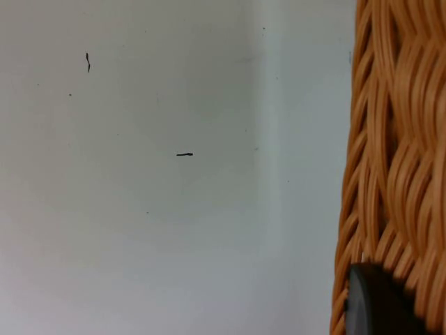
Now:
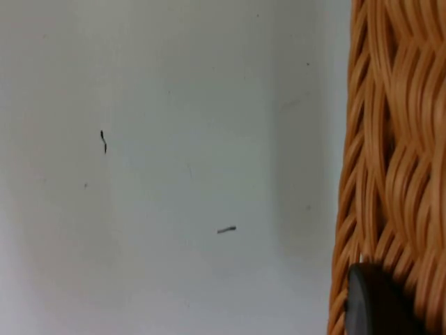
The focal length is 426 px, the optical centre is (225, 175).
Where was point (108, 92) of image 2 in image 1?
[95, 23]
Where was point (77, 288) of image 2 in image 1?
[55, 180]
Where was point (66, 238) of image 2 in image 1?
[50, 136]
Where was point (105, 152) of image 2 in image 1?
[88, 72]
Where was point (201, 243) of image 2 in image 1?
[162, 162]
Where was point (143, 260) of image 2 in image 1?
[112, 167]
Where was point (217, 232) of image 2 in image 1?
[177, 155]
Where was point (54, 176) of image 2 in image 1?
[45, 84]
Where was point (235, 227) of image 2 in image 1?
[192, 154]
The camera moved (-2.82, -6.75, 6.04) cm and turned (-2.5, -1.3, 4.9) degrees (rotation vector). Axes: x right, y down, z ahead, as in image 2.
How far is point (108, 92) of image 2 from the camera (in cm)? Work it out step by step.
Same point in image 1: (95, 23)
Lens distortion: small
Corrected for the turn = (95, 23) rotated by (2.5, 1.3, -4.9) degrees = (90, 14)
Shift in y = 14 - 92 = -78 px
Pixels from centre = 14 - 175 = -161 px
Depth = (focal length × move down - pixels from centre × move ahead) / shift = (426 × (-6.75) - (-161) × 6.04) / (-78) = (-2875.5 - (-972.44)) / (-78) = -1903.06 / (-78) = 24.4 cm
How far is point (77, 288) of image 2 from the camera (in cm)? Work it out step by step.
Same point in image 1: (55, 180)
Lens distortion: small
Corrected for the turn = (55, 180) rotated by (2.5, 1.3, -4.9) degrees = (66, 175)
Shift in y = 175 - 288 = -113 px
Pixels from centre = 175 - 175 = 0 px
Depth = (focal length × move down - pixels from centre × move ahead) / shift = (426 × (-6.75) - 0 × 6.04) / (-113) = (-2875.5 - 0) / (-113) = -2875.5 / (-113) = 25.4 cm
